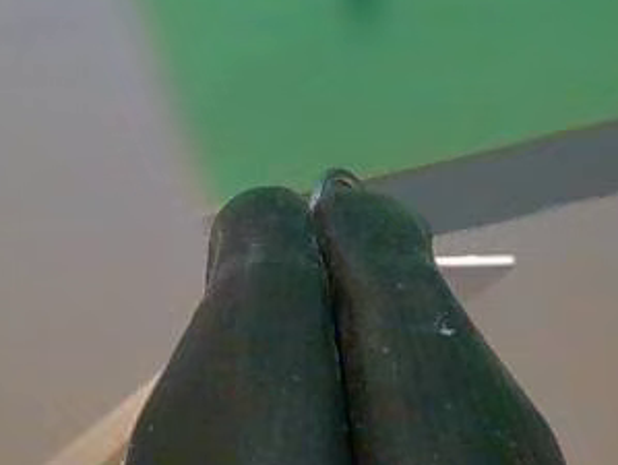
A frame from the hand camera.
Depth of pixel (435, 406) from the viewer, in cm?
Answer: 6.3 centimetres
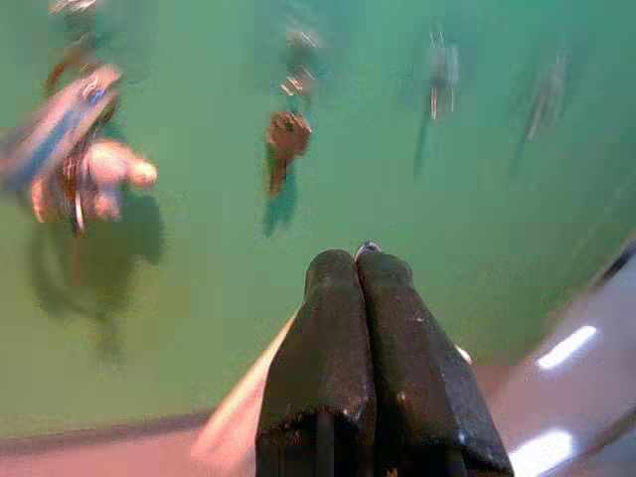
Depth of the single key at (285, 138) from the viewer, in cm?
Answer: 21.4 centimetres
